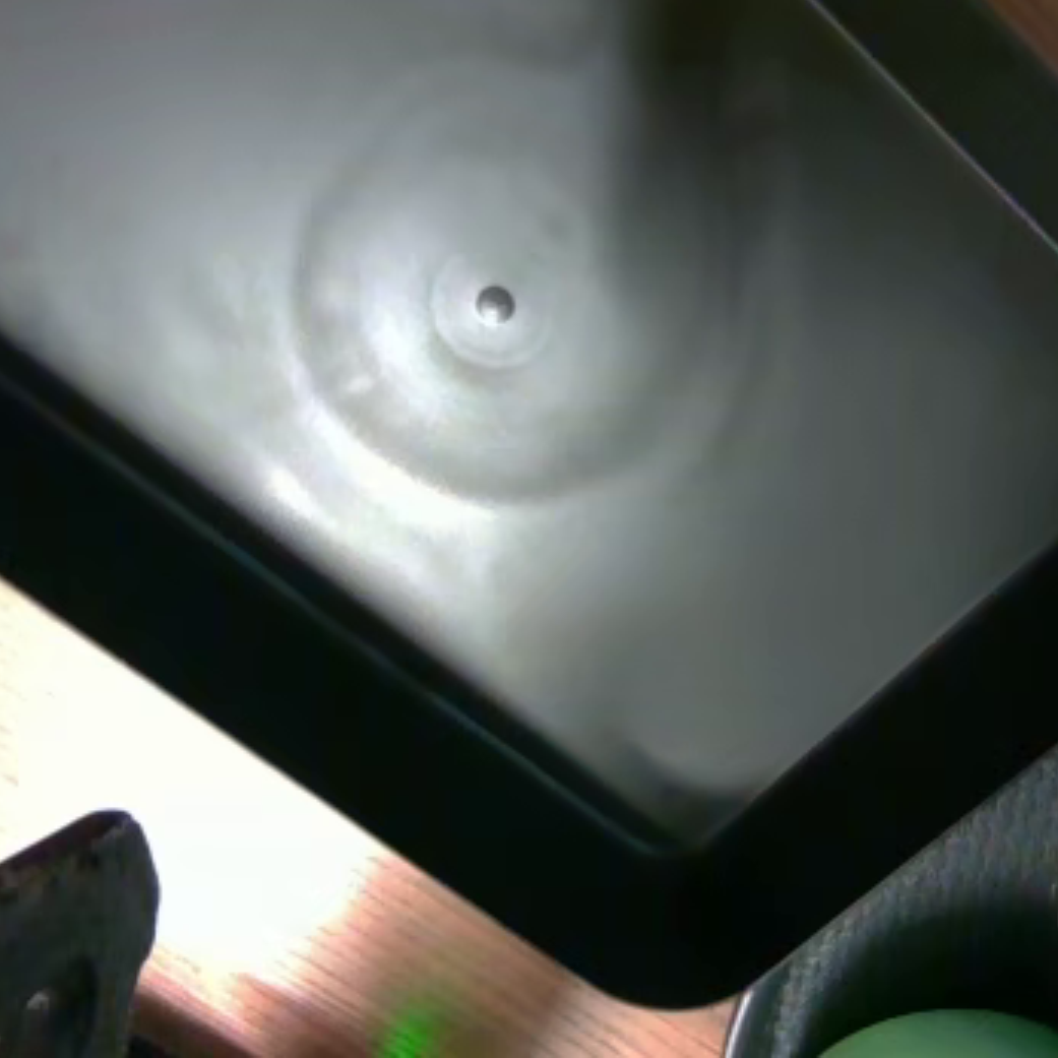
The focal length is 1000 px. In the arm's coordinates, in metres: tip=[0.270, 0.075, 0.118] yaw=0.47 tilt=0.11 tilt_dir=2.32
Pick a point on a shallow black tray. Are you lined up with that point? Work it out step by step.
Shallow black tray: at (669, 919)
Spot straight below the gripper: (625, 462)
Offset right in the image ≈ 0.013 m
Offset up in the image ≈ -0.110 m
Image right, in the arm's axes = (cos(yaw), sin(yaw)) = (cos(0.47), sin(0.47)) = (0.892, 0.453)
Image up, in the arm's axes = (-sin(yaw), cos(yaw)) = (-0.453, 0.892)
Move = offset right · image right + offset up · image up = 0.013 · (0.892, 0.453) + (-0.110) · (-0.453, 0.892) = (0.061, -0.092) m
Target = tip + move = (0.270, 0.075) + (0.061, -0.092) = (0.331, -0.017) m
Length of the move = √(0.061² + (-0.092)²) = 0.110 m
Lined up (within 0.02 m)? 0.110 ≥ 0.02, so no
